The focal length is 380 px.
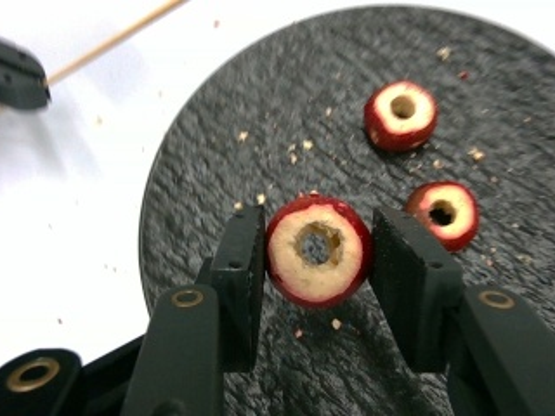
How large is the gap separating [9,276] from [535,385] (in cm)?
23.7

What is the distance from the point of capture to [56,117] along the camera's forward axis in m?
0.233

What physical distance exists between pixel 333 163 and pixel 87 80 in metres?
0.167

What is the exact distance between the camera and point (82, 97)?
0.233 m

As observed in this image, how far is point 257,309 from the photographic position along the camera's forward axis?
79 millimetres

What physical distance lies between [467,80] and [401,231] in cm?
12.5

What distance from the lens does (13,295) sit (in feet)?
0.658

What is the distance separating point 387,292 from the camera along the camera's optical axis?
8.9cm

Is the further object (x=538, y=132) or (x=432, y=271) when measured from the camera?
(x=538, y=132)

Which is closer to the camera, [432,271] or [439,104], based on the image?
[432,271]

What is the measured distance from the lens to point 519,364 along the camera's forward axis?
50mm

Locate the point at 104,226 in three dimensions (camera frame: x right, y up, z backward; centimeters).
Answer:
(-9.2, -1.0, -20.3)

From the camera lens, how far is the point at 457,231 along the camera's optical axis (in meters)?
0.143

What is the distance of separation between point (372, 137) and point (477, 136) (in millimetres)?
47

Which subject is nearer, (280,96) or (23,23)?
(280,96)

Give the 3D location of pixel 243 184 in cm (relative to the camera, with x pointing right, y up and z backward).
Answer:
(-1.6, 1.1, -18.2)

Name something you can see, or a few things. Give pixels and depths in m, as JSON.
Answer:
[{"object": "plate", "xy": [528, 156], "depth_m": 0.158}]

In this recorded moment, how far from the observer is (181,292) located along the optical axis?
0.070m
